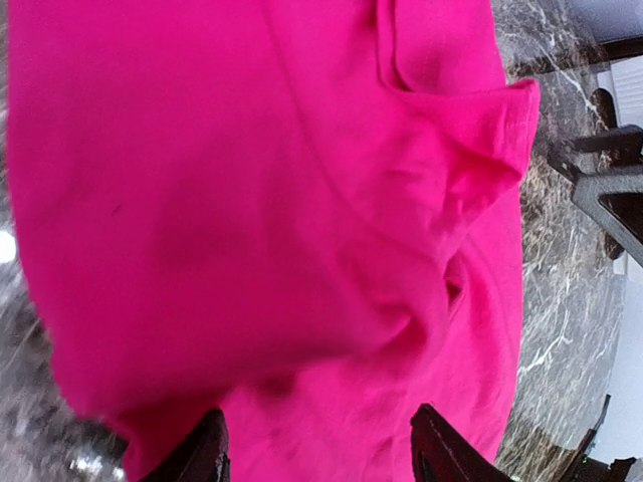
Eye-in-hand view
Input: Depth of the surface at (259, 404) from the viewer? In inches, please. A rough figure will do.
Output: The camera is 4 in from the surface at (259, 404).
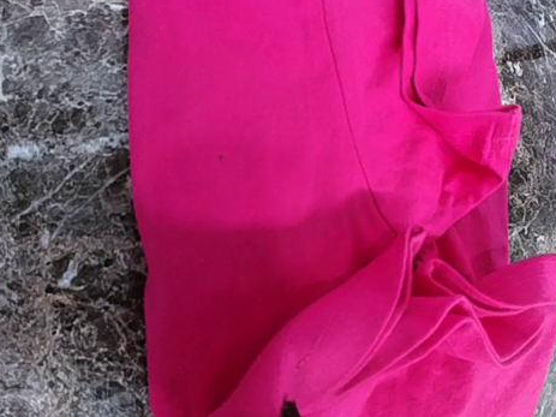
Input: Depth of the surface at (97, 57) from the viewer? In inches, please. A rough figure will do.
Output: The camera is 5 in from the surface at (97, 57).
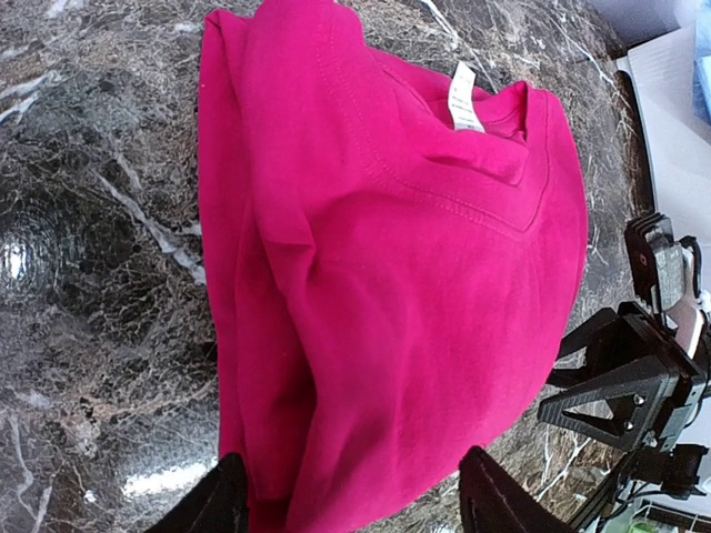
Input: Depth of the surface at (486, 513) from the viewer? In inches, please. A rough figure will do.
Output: The camera is 3 in from the surface at (486, 513).
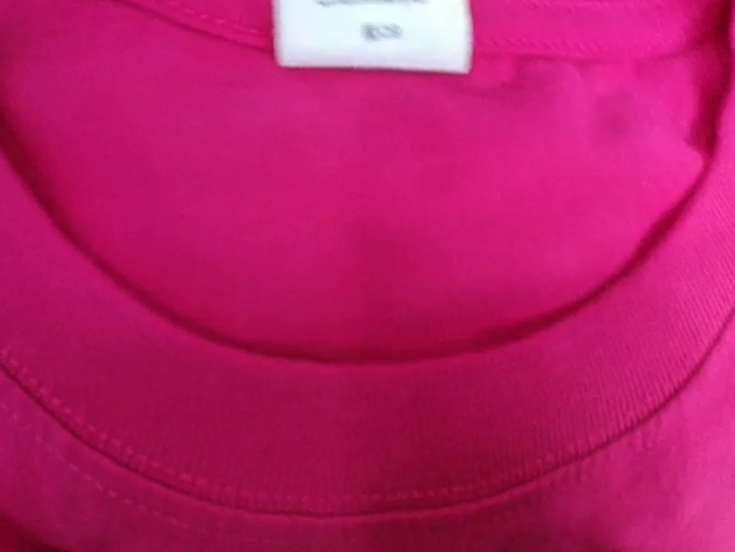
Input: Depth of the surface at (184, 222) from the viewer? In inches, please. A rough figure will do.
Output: The camera is 3 in from the surface at (184, 222).
